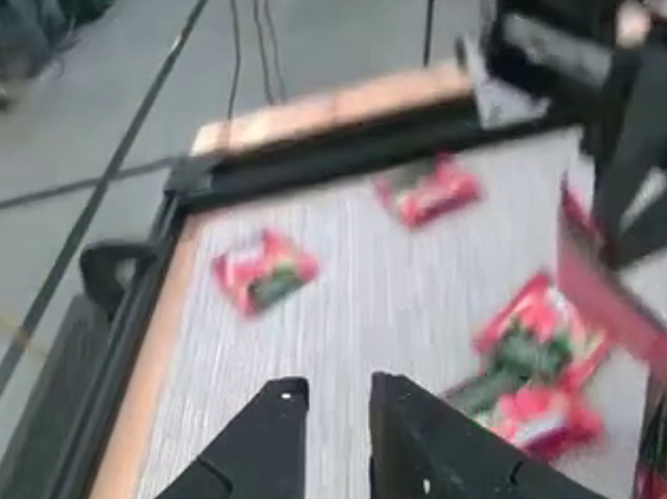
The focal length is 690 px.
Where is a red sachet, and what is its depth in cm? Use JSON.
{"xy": [263, 269], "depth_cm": 54.0}
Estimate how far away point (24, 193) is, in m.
2.937
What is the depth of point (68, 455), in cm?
44.4
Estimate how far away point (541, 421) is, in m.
0.353
